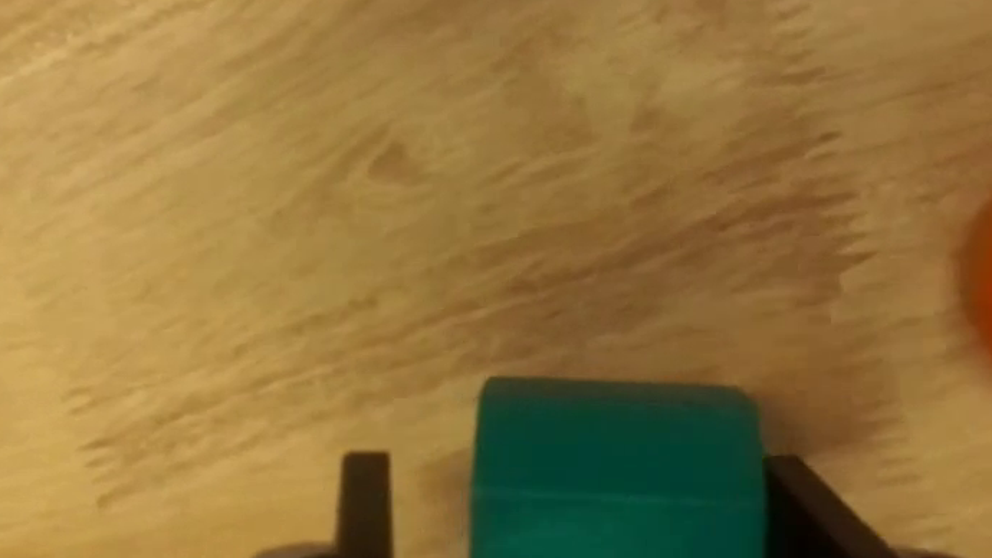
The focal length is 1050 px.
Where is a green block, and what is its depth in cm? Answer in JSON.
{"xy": [616, 518], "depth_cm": 13.8}
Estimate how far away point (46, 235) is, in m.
0.185
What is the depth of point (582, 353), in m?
0.172
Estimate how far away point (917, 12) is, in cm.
15.5
